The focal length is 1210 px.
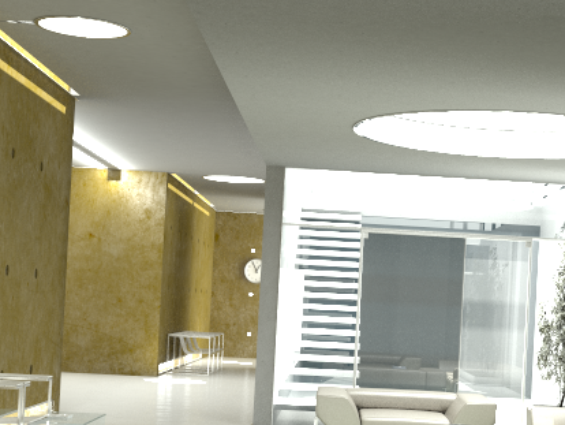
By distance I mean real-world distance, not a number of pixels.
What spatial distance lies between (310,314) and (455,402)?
104 inches

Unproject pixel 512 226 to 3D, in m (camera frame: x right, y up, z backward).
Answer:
(2.40, -0.14, -12.50)

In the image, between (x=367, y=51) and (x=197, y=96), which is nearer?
(x=367, y=51)

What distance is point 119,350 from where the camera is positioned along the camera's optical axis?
19.7m

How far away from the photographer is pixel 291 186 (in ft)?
41.4

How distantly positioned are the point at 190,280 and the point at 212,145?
787 cm

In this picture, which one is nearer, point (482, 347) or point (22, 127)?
point (22, 127)

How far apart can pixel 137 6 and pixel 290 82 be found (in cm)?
148

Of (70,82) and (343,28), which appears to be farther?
(70,82)

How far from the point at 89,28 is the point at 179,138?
19.2 feet

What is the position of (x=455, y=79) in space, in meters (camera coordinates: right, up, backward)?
(1.05, 0.80, -7.36)

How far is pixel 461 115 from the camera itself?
407 inches

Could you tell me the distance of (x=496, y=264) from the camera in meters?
12.4

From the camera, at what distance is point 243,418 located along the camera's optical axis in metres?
13.3

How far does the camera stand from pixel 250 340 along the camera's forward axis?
27.6 m

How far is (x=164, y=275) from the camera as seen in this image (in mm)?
20101

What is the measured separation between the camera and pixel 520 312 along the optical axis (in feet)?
40.6

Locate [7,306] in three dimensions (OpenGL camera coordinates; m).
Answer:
(-2.35, -0.82, -10.68)

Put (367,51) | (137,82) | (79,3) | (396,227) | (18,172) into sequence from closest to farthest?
1. (367,51)
2. (79,3)
3. (18,172)
4. (137,82)
5. (396,227)

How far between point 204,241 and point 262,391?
13.4 meters

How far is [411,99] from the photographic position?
8.12 meters

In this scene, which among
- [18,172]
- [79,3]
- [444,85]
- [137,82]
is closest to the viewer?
[444,85]

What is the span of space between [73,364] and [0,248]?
379 inches
